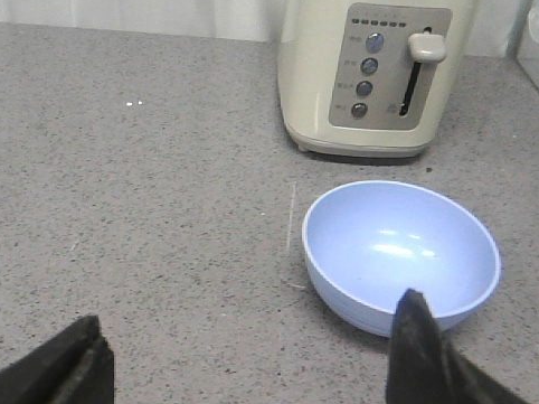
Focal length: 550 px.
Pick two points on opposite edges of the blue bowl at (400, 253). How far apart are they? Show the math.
Actual span: about 13.2 cm
Opposite edges: (306, 267), (495, 244)
Span in pixels = sqrt((495 - 306)^2 + (267 - 244)^2) = 190 px
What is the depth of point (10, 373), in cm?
8.4
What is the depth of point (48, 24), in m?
0.709
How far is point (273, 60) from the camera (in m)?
0.685
